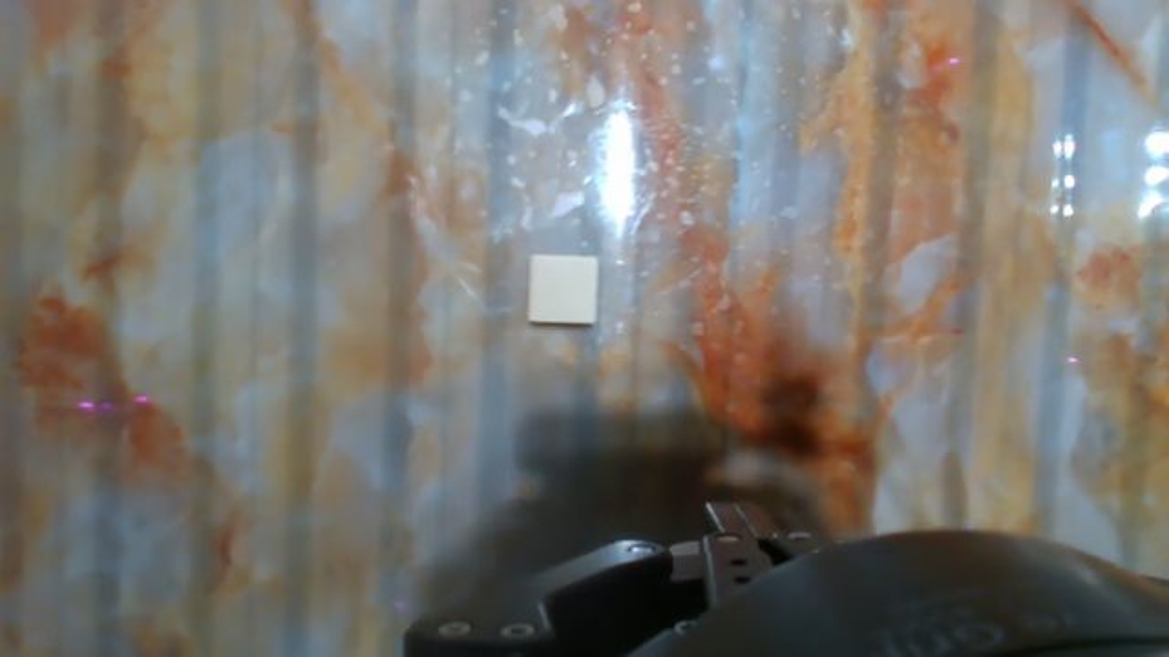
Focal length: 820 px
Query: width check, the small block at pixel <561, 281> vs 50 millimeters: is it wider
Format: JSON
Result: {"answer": false}
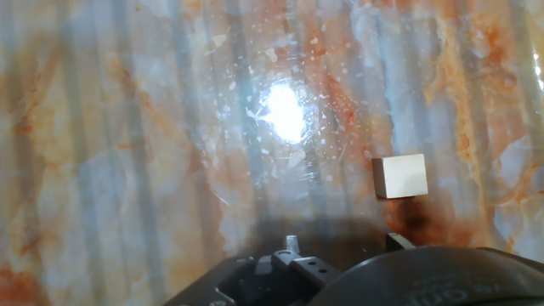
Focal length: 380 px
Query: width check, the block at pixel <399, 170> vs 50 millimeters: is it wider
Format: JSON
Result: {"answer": false}
